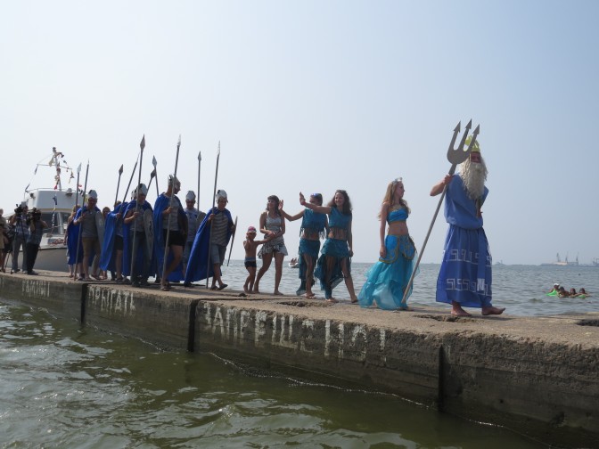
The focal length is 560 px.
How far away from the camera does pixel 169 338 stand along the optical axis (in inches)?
241

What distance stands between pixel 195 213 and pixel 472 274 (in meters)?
5.84

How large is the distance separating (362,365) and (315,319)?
1.98 feet

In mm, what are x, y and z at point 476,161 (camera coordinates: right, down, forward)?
(1757, -624, 5586)

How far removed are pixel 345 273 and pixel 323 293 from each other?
680cm

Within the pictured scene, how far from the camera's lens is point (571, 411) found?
2945mm

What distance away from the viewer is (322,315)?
4629 mm

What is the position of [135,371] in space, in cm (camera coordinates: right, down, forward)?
(-145, 131, 499)

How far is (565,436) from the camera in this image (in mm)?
2947

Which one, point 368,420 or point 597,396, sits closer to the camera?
point 597,396

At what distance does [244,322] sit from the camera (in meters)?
5.16

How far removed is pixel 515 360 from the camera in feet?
10.6

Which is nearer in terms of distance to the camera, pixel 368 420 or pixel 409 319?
pixel 368 420

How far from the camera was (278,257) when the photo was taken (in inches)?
335

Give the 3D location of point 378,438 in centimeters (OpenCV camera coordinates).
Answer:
(45, 122, 321)

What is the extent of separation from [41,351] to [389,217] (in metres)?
3.97

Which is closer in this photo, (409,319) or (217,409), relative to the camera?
(217,409)

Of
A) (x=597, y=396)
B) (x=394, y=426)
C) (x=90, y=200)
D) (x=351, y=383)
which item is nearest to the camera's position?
(x=597, y=396)

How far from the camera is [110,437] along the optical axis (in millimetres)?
3289

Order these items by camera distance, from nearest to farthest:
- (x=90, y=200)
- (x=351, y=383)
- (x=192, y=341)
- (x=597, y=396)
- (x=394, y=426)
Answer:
1. (x=597, y=396)
2. (x=394, y=426)
3. (x=351, y=383)
4. (x=192, y=341)
5. (x=90, y=200)

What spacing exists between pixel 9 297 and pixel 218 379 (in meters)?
8.82

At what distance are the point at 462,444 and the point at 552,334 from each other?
915mm

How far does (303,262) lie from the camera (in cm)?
807
